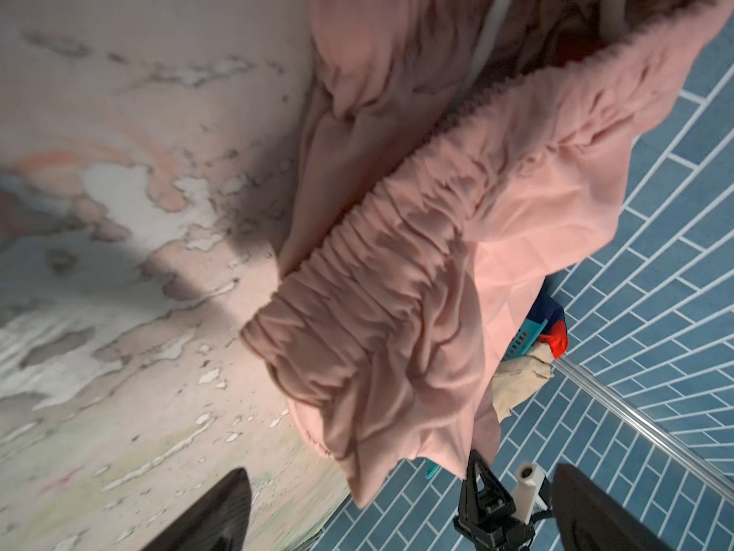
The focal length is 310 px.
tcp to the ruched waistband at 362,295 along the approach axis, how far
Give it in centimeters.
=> Approximately 1.3cm
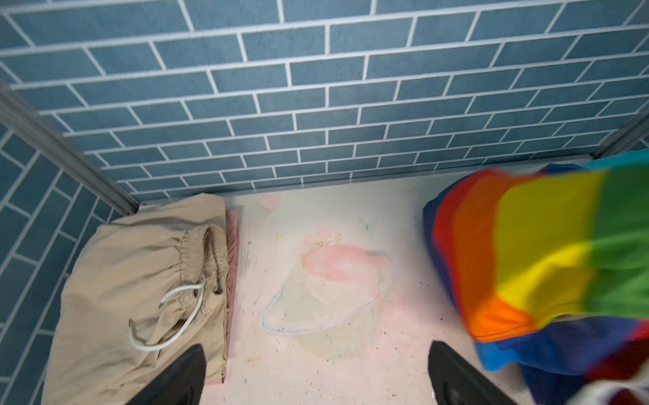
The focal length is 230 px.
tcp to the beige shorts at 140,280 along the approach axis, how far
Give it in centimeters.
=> Approximately 22.0cm
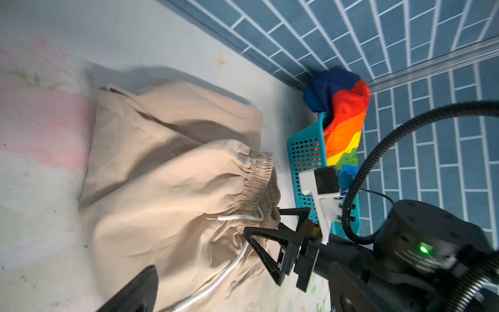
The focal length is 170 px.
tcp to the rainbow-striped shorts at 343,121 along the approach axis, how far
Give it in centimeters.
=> Approximately 34.5cm
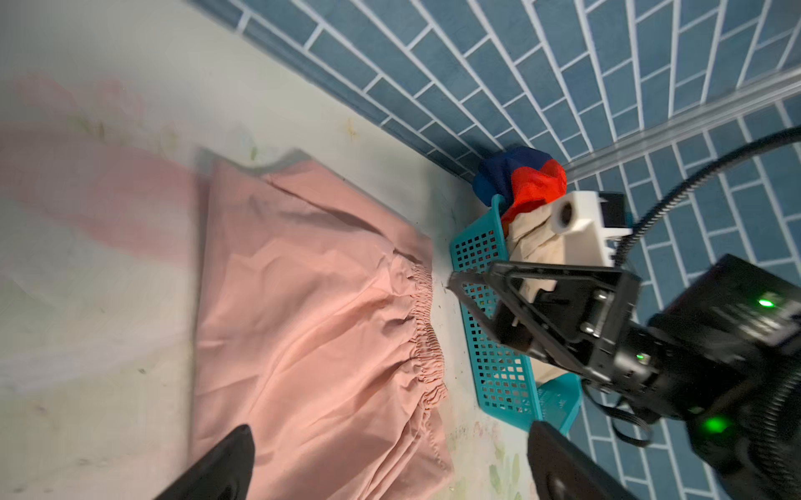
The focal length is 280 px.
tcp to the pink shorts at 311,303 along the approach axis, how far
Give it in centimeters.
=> Approximately 16.9cm
